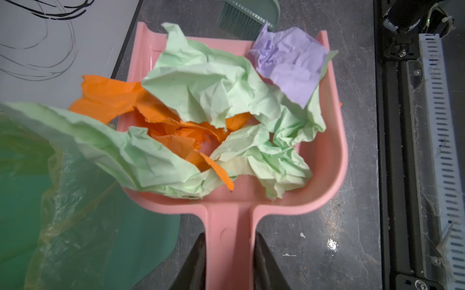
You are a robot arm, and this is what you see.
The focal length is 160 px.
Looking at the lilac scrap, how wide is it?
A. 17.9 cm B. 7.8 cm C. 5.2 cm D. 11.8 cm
C.
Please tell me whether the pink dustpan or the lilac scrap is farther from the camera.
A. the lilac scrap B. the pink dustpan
A.
